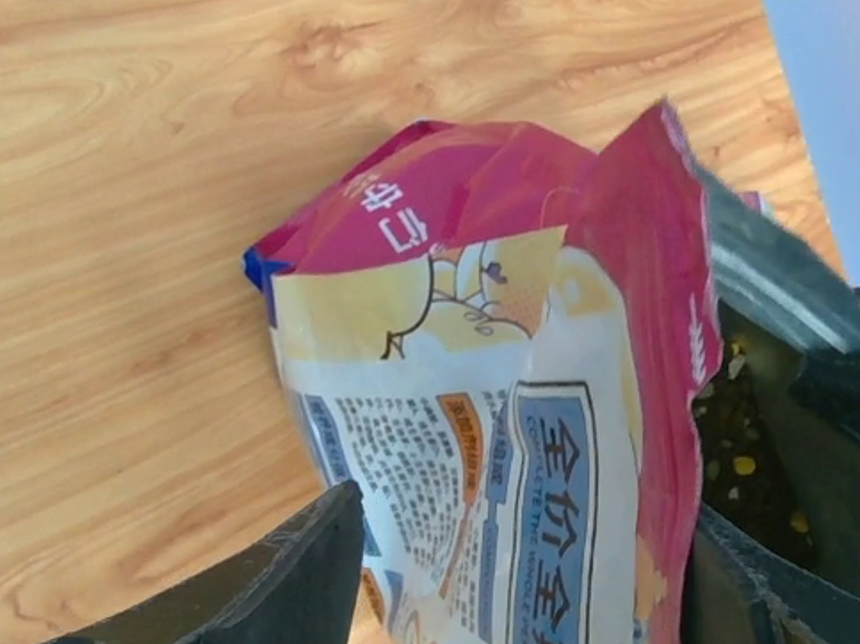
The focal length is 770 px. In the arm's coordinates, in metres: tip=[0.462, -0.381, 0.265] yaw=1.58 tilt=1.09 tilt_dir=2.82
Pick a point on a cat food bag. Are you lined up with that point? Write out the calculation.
Cat food bag: at (485, 280)
Spot straight below the gripper: (230, 492)
Error right in the image ≈ 0.021 m
Error up in the image ≈ 0.058 m
Image right, in the arm's axes = (cos(yaw), sin(yaw)) = (cos(1.58), sin(1.58)) = (-0.009, 1.000)
Image up, in the arm's axes = (-sin(yaw), cos(yaw)) = (-1.000, -0.009)
Move = error right × image right + error up × image up = 0.021 × (-0.009, 1.000) + 0.058 × (-1.000, -0.009) = (-0.058, 0.020) m
New position = tip + move = (0.462, -0.381) + (-0.058, 0.020) = (0.404, -0.361) m
Distance to move = √((-0.058)² + 0.020²) = 0.061 m
Lined up (within 0.02 m)? 0.061 ≥ 0.02, so no
